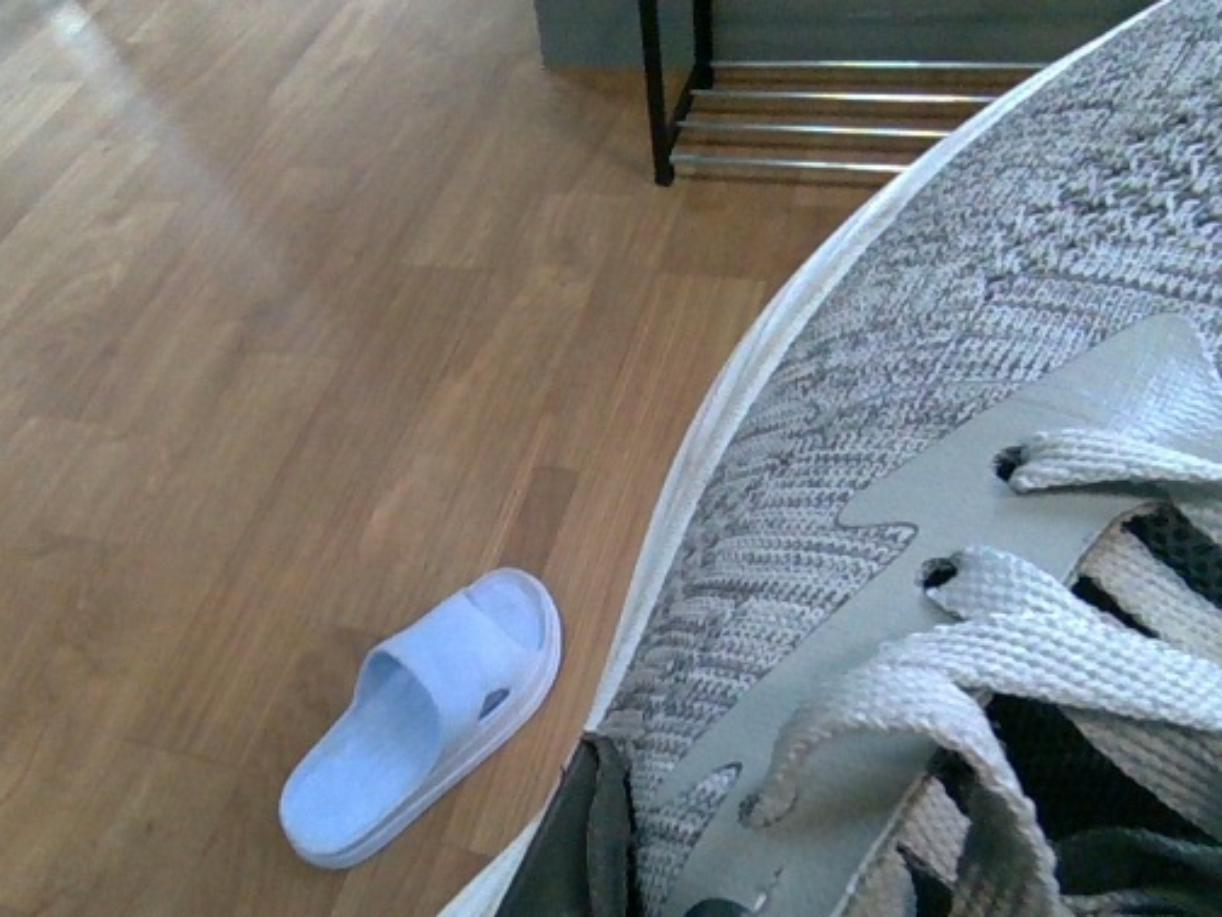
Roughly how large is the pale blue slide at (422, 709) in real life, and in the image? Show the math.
Real size ~ 22.6 cm
Edge pixels: (284, 830), (551, 598)
Size in the image = sqrt((551 - 284)**2 + (830 - 598)**2) = 354 px
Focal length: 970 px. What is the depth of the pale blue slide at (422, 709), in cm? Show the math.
Depth = focal length * real size / size in the image = 970 * 22.6 / 354 = 61.9 cm
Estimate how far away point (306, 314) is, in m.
0.921
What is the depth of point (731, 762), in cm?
7.9
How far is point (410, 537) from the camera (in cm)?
74.1
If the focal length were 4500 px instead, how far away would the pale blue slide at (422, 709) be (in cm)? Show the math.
Depth = focal length * real size / size in the image = 4500 * 22.6 / 354 = 287.3 cm
